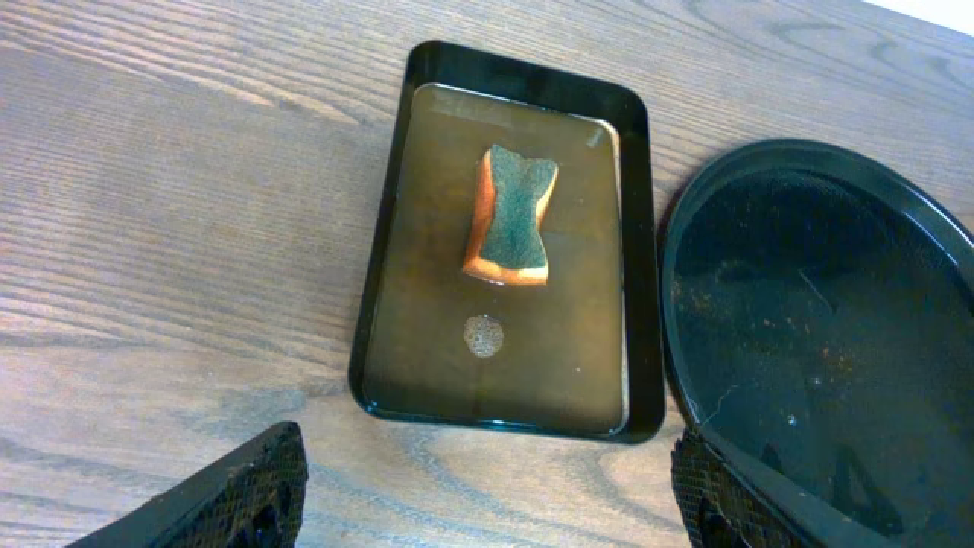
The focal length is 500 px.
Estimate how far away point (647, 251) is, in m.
0.34
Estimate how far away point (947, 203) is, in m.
0.49
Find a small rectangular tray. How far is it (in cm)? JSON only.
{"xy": [448, 66], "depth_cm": 37.2}
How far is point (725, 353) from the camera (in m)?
0.36
